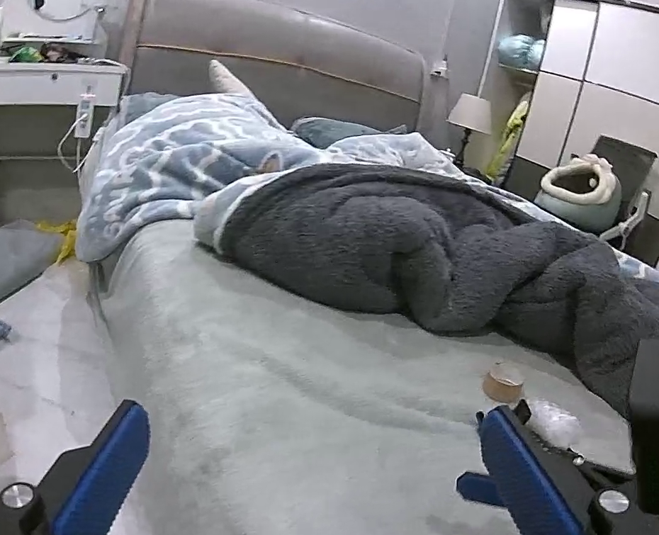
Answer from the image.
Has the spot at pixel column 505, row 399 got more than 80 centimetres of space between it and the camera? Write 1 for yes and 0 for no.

0

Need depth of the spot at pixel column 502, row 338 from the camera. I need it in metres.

roughly 0.57 metres

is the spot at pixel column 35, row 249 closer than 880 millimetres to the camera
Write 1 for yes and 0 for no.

0

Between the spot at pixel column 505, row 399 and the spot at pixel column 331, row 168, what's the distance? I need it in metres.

roughly 0.37 metres

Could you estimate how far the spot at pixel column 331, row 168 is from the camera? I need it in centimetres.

roughly 58 centimetres

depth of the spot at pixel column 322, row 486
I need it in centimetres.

roughly 28 centimetres

